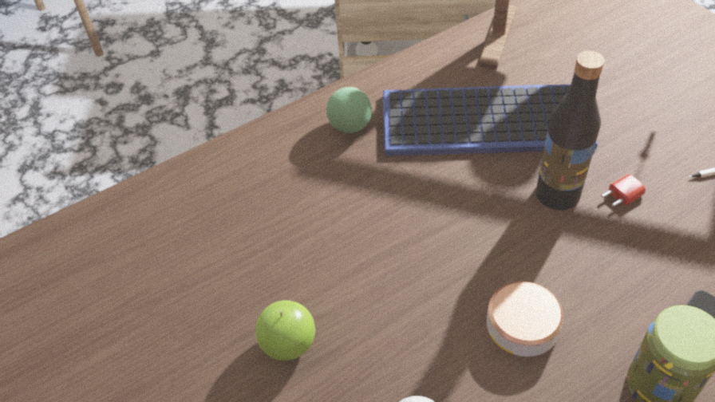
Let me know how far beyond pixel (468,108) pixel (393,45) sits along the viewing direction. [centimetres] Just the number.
102.1
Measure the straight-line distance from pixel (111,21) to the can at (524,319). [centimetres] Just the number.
213.6
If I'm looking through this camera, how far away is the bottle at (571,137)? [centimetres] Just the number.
88.6
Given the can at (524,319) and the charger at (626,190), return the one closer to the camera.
can
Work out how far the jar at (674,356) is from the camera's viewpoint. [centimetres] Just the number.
71.9
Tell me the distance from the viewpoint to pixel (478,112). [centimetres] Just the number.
109.8
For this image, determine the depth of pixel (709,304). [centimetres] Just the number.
87.6
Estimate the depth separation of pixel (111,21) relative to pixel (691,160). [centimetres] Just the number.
151.7
